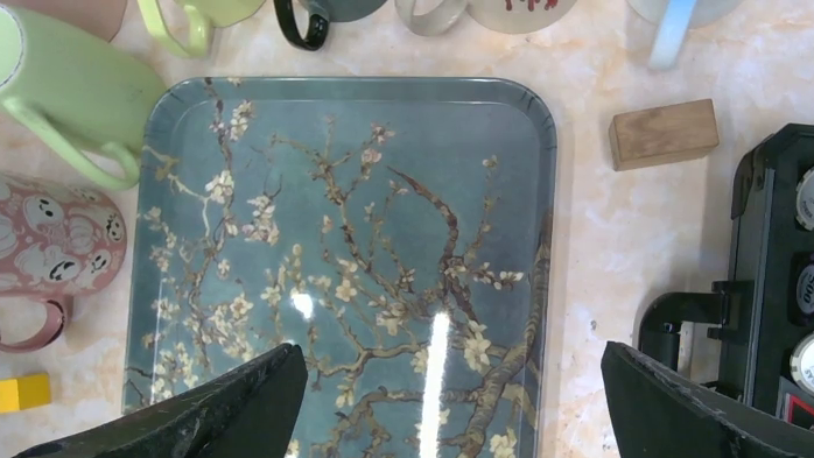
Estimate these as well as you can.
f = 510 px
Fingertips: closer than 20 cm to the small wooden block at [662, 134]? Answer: nope
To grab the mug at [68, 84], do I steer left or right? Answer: left
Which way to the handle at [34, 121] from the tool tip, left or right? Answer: left
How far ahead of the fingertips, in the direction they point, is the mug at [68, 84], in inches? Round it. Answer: 9
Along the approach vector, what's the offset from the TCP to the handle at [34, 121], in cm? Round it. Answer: 20
